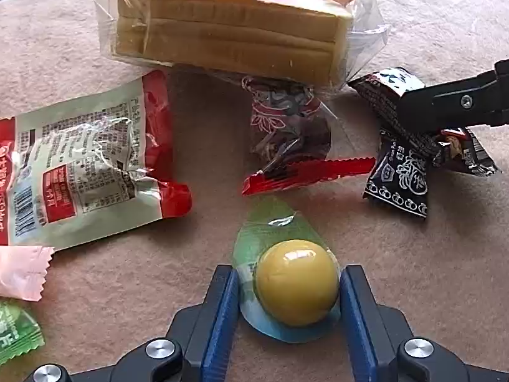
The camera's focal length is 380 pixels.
The real-world width of the round yellow candy seen at 294,273 is close to 26 mm.
The segment joining the green candy seen at 7,329 and the round yellow candy seen at 294,273 has a length of 98 mm.
